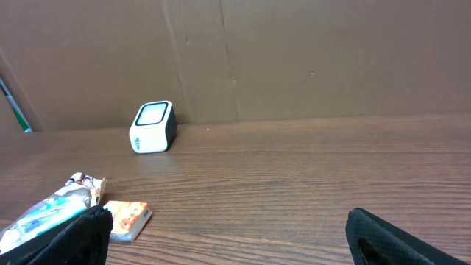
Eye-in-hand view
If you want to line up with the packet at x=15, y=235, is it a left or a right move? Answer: left
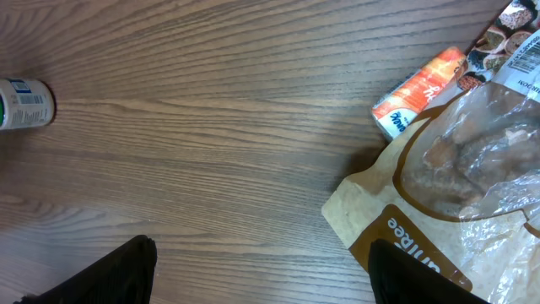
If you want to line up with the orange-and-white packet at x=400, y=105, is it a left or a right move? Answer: right
